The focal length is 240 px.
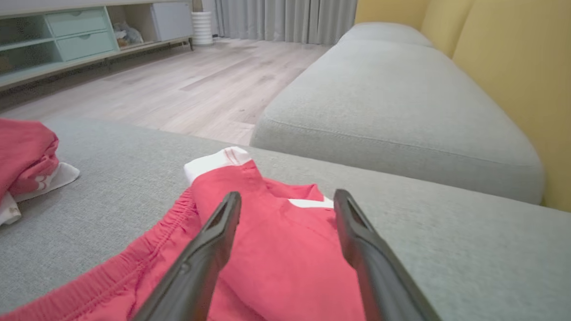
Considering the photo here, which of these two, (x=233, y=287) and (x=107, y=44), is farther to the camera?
(x=107, y=44)

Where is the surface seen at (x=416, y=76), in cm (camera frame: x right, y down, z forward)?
(35.2, -22.6, 64.6)

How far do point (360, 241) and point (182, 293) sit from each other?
55 millimetres

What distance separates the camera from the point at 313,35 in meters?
3.24

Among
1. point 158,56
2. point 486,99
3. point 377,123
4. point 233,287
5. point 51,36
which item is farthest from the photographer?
point 158,56

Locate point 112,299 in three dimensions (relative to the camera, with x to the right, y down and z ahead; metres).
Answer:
(-0.095, 0.076, 0.120)

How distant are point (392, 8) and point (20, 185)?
2751mm

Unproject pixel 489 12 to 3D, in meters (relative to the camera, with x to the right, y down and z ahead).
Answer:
(0.748, -0.545, 0.865)

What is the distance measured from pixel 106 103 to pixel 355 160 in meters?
1.62

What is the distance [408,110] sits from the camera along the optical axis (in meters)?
0.47

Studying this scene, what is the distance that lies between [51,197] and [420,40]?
1.69m

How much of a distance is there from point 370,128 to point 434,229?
27.1 centimetres

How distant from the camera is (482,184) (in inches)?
14.98

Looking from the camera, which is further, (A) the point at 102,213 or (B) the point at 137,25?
(B) the point at 137,25

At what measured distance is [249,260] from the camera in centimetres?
12.5

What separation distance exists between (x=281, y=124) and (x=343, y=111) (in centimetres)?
12.5

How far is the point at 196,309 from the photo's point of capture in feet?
0.19

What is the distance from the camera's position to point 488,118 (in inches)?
18.43

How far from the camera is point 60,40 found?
1527 mm

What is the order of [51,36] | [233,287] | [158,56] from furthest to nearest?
[158,56] → [51,36] → [233,287]

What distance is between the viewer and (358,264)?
0.07 meters

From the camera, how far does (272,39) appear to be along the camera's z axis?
11.198 feet
